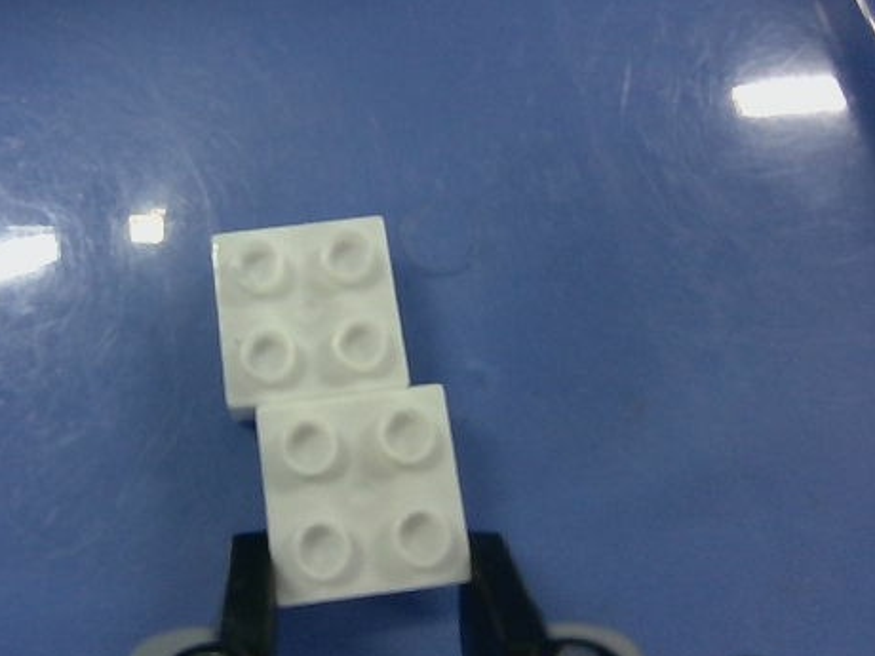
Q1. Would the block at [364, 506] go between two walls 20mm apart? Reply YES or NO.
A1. NO

